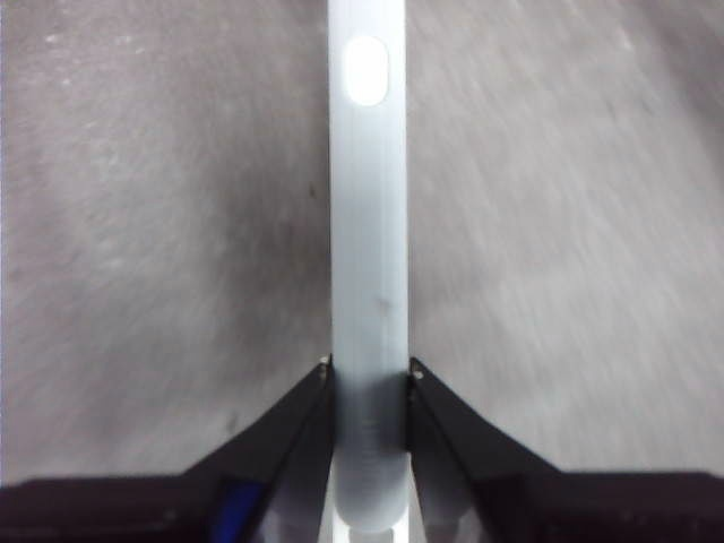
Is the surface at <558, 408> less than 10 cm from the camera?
No.
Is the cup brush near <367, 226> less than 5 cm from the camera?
No.
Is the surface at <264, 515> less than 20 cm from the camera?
Yes.
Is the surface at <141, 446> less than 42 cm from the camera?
Yes.
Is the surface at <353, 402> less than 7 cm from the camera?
No.
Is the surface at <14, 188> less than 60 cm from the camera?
Yes.
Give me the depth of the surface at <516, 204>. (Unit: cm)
About 29.1 cm.
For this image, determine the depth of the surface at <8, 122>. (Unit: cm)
About 27.0 cm.
